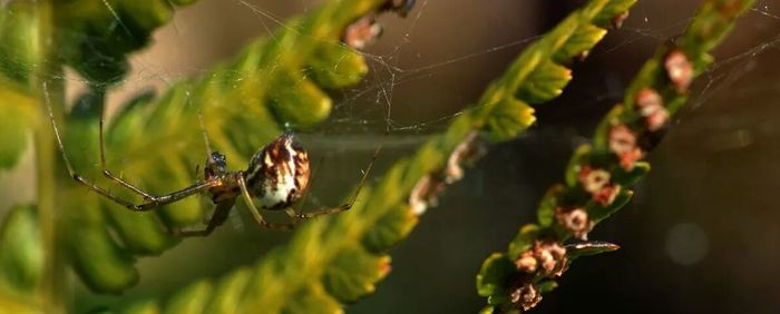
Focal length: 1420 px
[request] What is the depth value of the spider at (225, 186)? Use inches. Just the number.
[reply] 2.9
